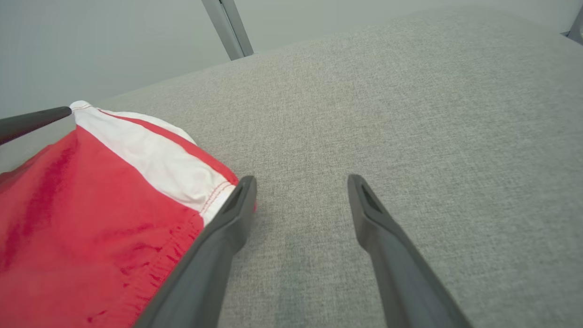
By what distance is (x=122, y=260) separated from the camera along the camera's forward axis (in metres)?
0.13

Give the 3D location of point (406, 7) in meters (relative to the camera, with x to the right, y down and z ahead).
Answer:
(0.282, -0.384, 0.551)

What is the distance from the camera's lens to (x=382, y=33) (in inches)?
10.08

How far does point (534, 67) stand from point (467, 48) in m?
0.05

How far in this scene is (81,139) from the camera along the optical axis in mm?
212

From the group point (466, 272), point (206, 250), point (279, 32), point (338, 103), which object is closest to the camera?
point (206, 250)

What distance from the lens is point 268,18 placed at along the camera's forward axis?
56.5 cm

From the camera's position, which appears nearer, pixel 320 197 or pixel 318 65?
pixel 320 197

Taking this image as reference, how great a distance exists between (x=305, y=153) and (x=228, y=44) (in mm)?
560

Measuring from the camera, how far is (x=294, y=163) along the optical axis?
0.515ft

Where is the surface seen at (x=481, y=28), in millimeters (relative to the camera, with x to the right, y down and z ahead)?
(190, -136, 220)

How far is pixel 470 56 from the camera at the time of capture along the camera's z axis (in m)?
0.19

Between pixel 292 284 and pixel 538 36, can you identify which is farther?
pixel 538 36

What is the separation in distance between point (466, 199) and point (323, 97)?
127 mm

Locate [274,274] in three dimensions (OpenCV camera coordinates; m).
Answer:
(-0.009, 0.056, 0.117)

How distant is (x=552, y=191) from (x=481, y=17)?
23.1cm

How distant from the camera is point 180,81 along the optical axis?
12.55 inches

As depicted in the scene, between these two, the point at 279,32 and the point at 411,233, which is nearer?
the point at 411,233

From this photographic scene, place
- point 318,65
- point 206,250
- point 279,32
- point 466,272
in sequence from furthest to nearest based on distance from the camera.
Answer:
point 279,32 > point 318,65 > point 466,272 > point 206,250

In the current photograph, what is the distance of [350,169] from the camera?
0.470 ft

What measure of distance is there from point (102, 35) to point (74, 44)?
0.09 m

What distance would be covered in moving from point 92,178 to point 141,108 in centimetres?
13.4

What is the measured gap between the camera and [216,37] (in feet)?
1.90
